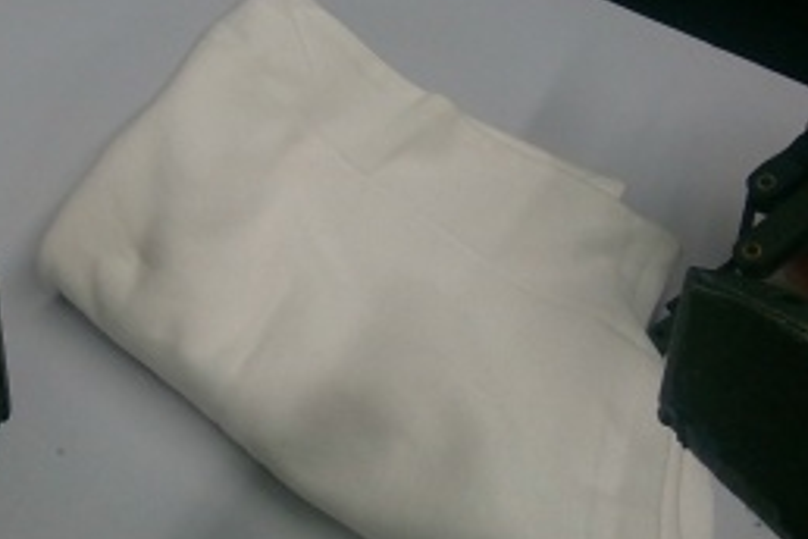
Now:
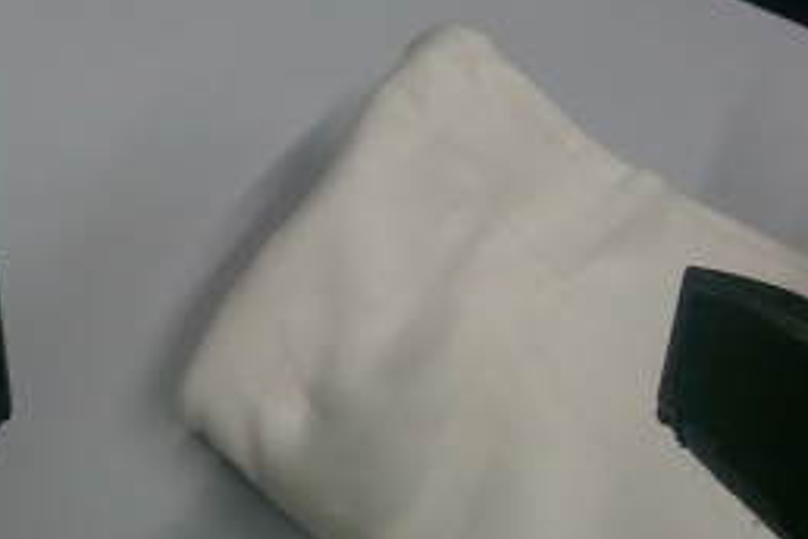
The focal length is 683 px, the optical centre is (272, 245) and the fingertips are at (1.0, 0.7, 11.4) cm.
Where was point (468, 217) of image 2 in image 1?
[282, 125]
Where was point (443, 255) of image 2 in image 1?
[259, 152]
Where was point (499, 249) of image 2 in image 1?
[308, 149]
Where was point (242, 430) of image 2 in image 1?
[85, 280]
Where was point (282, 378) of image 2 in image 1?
[118, 239]
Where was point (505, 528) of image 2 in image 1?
[289, 343]
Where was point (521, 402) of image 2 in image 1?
[317, 261]
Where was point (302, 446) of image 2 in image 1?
[131, 289]
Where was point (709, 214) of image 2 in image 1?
[490, 130]
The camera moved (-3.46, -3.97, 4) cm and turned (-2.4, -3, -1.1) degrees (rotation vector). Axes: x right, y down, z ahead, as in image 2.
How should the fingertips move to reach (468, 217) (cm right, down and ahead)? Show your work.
Match in image 1: (282, 125)
Lens distortion: small
Without the rotation = (282, 125) rotated by (2.4, 3, 1.1) degrees = (321, 96)
Disparity in x = 321 - 468 = -147 px
Pixels from centre = 321 - 272 = 49 px
Depth = (focal length × move right - pixels from centre × move ahead) / disparity = (683 × (-3.46) - 49 × 4) / (-147) = (-2363.18 - 196) / (-147) = -2559.18 / (-147) = 17.4 cm
Right of the camera = (x - centre x) × depth / focal length = (468 - 272) × 17.4 / 683 = 5.0 cm
Down from the camera = (y - centre y) × depth / focal length = (217 - 245) × 17.4 / 683 = -0.7 cm
Offset = (right, down, depth) - fingertips = (5.0, -0.7, 17.4) - (1.0, 0.7, 11.4) = (4.0, -1.4, 6.0) cm
Between the fingers? no
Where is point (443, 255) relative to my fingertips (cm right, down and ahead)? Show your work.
Match in image 1: (259, 152)
Lens distortion: small
Without the rotation = (259, 152) rotated by (2.4, 3, 1.1) degrees = (297, 123)
Disparity in x = 297 - 443 = -146 px
Pixels from centre = 297 - 272 = 25 px
Depth = (focal length × move right - pixels from centre × move ahead) / disparity = (683 × (-3.46) - 25 × 4) / (-146) = (-2363.18 - 100) / (-146) = -2463.18 / (-146) = 16.9 cm
Right of the camera = (x - centre x) × depth / focal length = (443 - 272) × 16.9 / 683 = 4.2 cm
Down from the camera = (y - centre y) × depth / focal length = (255 - 245) × 16.9 / 683 = 0.2 cm
Offset = (right, down, depth) - fingertips = (4.2, 0.2, 16.9) - (1.0, 0.7, 11.4) = (3.2, -0.5, 5.5) cm
Between the fingers? no
